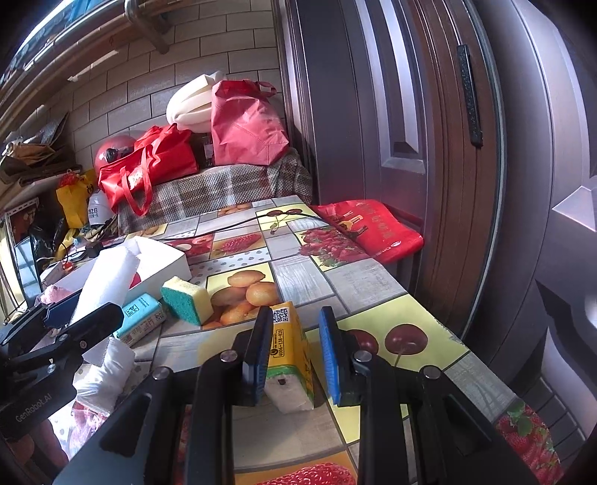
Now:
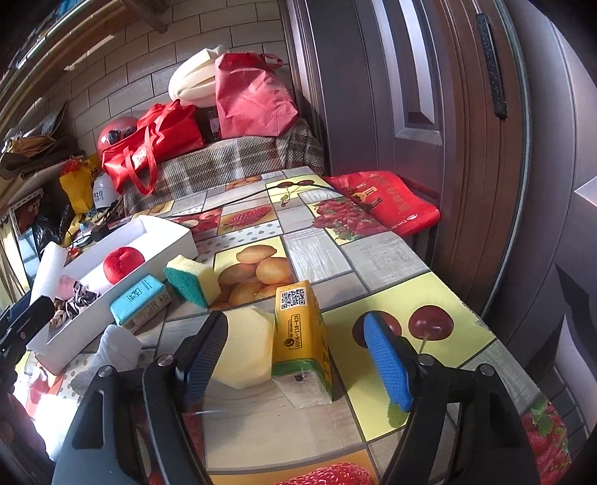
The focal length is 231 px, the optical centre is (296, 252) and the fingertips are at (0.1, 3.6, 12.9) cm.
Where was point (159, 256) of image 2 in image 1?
[155, 276]
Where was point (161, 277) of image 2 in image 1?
[157, 296]
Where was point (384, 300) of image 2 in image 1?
[363, 320]
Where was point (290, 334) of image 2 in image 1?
[274, 345]
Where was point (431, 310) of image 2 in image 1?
[407, 328]
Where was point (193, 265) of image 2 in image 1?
[188, 286]
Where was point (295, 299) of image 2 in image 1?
[279, 316]
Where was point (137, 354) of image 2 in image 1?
[134, 365]
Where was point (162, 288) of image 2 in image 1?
[158, 306]
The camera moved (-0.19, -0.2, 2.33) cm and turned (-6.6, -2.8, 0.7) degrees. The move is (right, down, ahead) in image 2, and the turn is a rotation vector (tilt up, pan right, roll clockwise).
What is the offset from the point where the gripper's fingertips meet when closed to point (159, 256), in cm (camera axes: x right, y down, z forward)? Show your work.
Same point in image 1: (155, 276)
Lens distortion: too large to triangulate
Estimated depth ≈ 26.1 cm
Right of the camera ≈ -17.7 cm
Down from the camera ≈ 0.4 cm
From the fingertips = (right, down, depth) - fingertips = (-17.7, 0.4, 26.1) - (0.1, 3.6, 12.9) = (-17.8, -3.2, 13.2) cm
Between the fingers? no
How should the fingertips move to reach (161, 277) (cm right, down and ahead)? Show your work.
Same point in image 1: (157, 296)
Lens distortion: too large to triangulate
Estimated depth ≈ 27.0 cm
Right of the camera ≈ -18.0 cm
Down from the camera ≈ 3.3 cm
From the fingertips = (right, down, depth) - fingertips = (-18.0, 3.3, 27.0) - (0.1, 3.6, 12.9) = (-18.1, -0.3, 14.1) cm
Between the fingers? no
